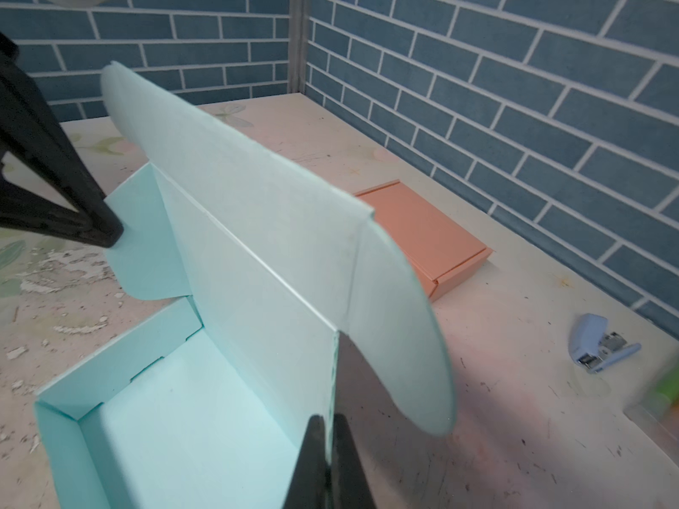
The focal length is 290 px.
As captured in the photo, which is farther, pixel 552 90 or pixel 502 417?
pixel 552 90

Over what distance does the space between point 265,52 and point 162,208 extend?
0.673 meters

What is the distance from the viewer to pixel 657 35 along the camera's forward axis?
323 mm

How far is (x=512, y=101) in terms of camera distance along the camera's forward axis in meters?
0.434

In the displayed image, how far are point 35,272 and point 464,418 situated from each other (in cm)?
42.0

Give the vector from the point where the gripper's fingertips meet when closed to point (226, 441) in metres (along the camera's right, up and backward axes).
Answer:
(-0.072, -0.066, -0.097)

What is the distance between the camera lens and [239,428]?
0.638 ft

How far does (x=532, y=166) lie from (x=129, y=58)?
0.712 m

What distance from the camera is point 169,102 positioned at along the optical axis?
10.0cm

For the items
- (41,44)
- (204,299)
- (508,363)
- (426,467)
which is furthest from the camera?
(41,44)

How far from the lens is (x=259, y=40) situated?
25.98 inches

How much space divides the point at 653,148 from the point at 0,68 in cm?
54.9

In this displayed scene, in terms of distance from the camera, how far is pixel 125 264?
17.0 cm

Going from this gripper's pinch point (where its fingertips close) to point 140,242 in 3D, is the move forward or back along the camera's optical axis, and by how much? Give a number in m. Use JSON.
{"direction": "forward", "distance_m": 0.076}

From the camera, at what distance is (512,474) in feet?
0.730

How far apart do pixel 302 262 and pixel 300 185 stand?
0.022 metres

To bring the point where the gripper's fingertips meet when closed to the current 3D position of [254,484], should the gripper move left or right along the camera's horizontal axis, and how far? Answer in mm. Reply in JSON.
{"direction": "left", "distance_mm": 49}

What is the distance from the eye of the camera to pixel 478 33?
1.438 feet

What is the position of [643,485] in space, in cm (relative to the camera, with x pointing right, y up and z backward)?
(24.3, -17.3, -23.5)

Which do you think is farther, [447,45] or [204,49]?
[204,49]

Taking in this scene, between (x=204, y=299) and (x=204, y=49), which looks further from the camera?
(x=204, y=49)

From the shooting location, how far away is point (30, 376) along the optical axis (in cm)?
20.4

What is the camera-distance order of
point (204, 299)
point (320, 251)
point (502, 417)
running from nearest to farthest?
point (320, 251) → point (204, 299) → point (502, 417)

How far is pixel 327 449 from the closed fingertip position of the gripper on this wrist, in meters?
0.014

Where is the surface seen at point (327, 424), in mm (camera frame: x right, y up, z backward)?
(-4, -47, -82)

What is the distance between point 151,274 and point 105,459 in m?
0.117

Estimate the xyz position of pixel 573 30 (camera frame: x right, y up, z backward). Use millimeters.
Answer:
(275, 247, -366)
